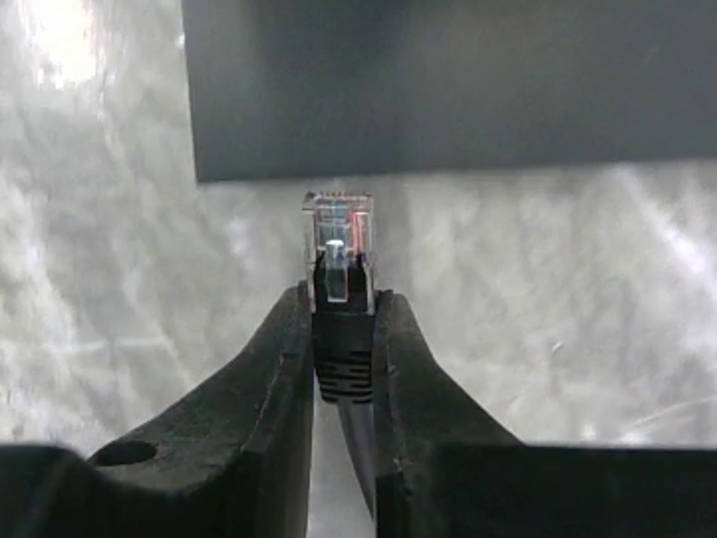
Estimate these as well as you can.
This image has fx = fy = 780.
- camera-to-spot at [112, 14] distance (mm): 146
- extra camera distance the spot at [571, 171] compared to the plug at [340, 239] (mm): 28
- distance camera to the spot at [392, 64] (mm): 127
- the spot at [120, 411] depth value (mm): 166
